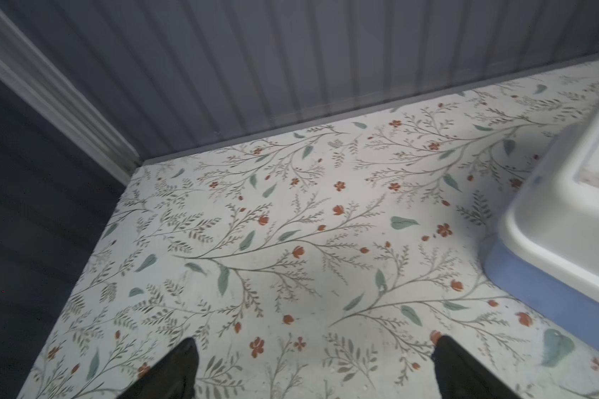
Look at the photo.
Estimate the sideways and vertical offset of the box at 583,221 from the gripper's line of sight. Report lengths in inches. right by 6.0, up by 0.9
Measured only along the gripper's pointing direction, how far away from the fingertips is the box at 583,221? Report lengths in inches. Leave out the unit. 2.2
